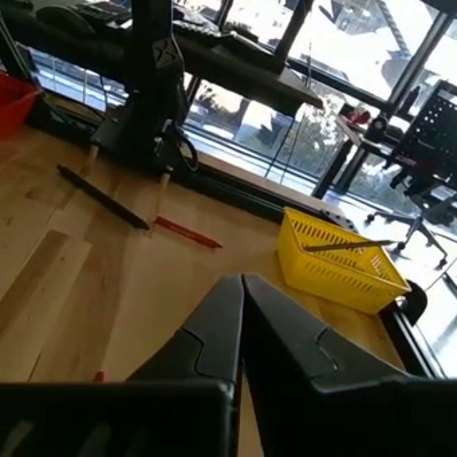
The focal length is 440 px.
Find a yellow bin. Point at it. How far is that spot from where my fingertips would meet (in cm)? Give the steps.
Where the fingertips would meet: at (246, 290), depth ≈ 10.9 cm
Yellow bin: at (351, 276), depth ≈ 50.4 cm
Ahead = object depth - fingertip depth = 50.4 - 10.9 = 39.5 cm
Right of the fingertips ≈ 16.1 cm
Down from the fingertips ≈ 5.2 cm
Total distance = √(ahead² + right² + down²) = √(39.5² + 16.1² + 5.2²) = 43.0 cm
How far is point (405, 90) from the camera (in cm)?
350.4
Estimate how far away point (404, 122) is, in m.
3.538
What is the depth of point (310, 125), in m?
3.464
